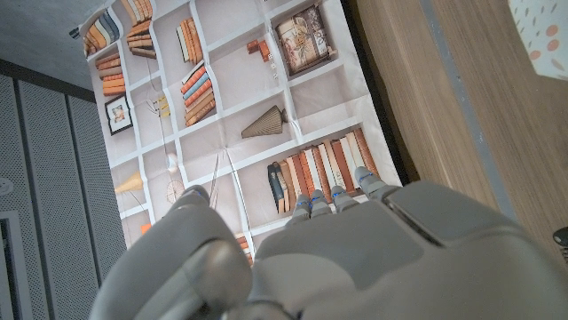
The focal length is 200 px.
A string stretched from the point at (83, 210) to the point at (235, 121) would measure 124 cm.
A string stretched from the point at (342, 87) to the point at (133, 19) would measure 72 cm.
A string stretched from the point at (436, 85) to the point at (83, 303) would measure 166 cm.
